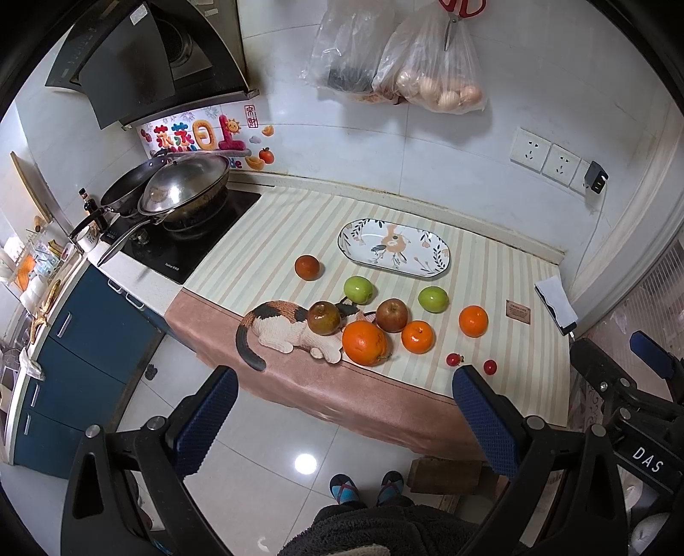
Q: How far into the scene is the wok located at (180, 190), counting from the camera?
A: 57 centimeters
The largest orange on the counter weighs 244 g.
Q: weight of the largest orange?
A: 244 g
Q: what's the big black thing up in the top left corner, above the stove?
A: It's a range hood.
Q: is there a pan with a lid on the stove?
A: Yes, there is.
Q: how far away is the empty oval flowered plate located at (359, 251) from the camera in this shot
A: 63 centimeters
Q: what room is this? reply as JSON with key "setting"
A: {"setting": "kitchen"}
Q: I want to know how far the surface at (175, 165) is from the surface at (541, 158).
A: 97 centimeters
